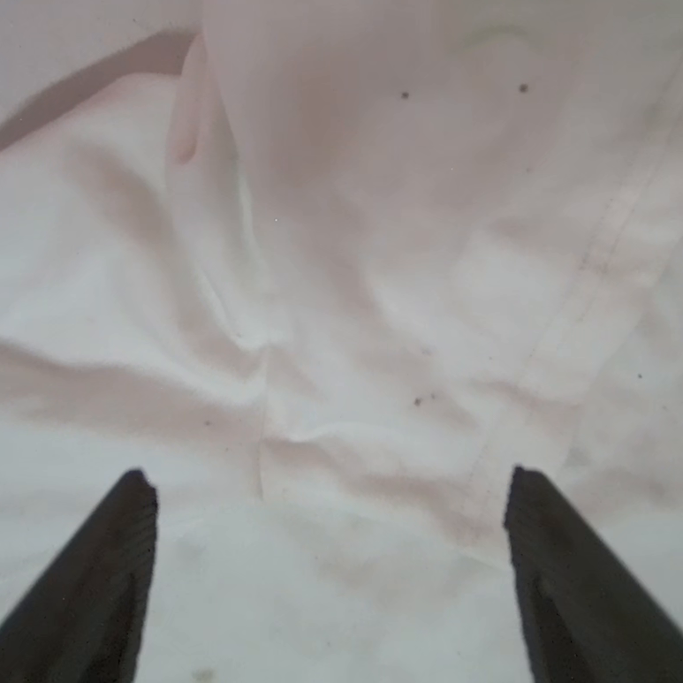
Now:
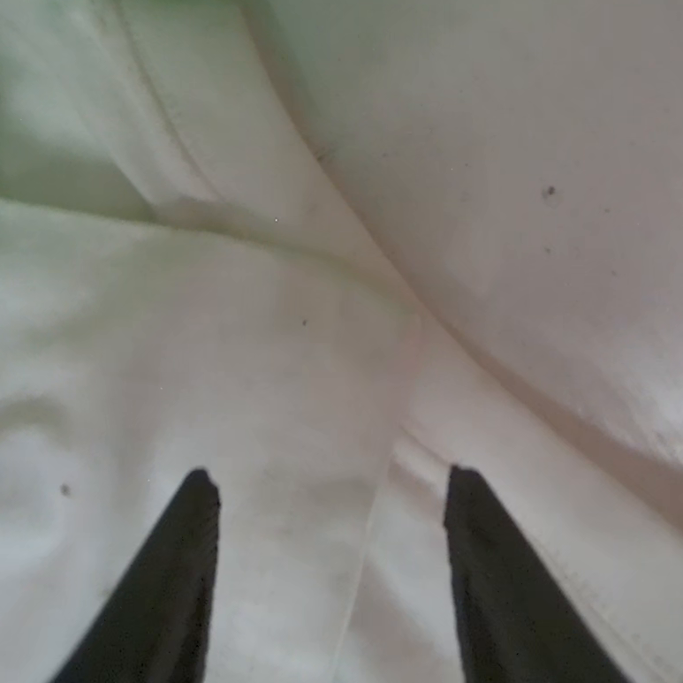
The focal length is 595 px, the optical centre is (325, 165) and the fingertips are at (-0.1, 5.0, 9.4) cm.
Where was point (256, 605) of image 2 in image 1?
[633, 191]
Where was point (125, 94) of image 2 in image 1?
out of view
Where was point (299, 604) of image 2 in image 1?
[673, 188]
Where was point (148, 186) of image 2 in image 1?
out of view
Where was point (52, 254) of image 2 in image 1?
out of view
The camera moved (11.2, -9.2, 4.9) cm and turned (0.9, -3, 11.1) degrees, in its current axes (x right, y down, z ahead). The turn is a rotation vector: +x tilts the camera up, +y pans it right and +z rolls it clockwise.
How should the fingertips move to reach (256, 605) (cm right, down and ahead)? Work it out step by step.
Match in image 1: (633, 191)
Lens distortion: small
Corrected for the turn = (633, 191) rotated by (-0.9, 3, -11.1) degrees = (674, 137)
Disparity in y = 137 - 605 = -468 px
Pixels from centre = 137 - 165 = -28 px
Depth = (focal length × move down - pixels from centre × move ahead) / disparity = (595 × (-9.2) - (-28) × 4.9) / (-468) = (-5474 - (-137.2)) / (-468) = -5336.8 / (-468) = 11.4 cm
Right of the camera ≈ -1.3 cm
Down from the camera ≈ 7.9 cm
Offset = (right, down, depth) - fingertips = (-1.3, 7.9, 11.4) - (-0.1, 5.0, 9.4) = (-1.2, 2.9, 2.0) cm
Would closing now pinch that exact spot? no
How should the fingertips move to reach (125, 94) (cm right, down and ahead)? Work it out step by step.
Match in image 1: out of view, so can't triangulate
Depth by eye ≈ 12.3 cm
Right of the camera = (x - centre x) × depth / focal length = (125 - 325) × 12.3 / 595 = -4.1 cm
Down from the camera = (y - centre y) × depth / focal length = (94 - 165) × 12.3 / 595 = -1.5 cm
Offset = (right, down, depth) - fingertips = (-4.1, -1.5, 12.3) - (-0.1, 5.0, 9.4) = (-4.0, -6.5, 2.9) cm
Would closing now pinch that exact spot? no
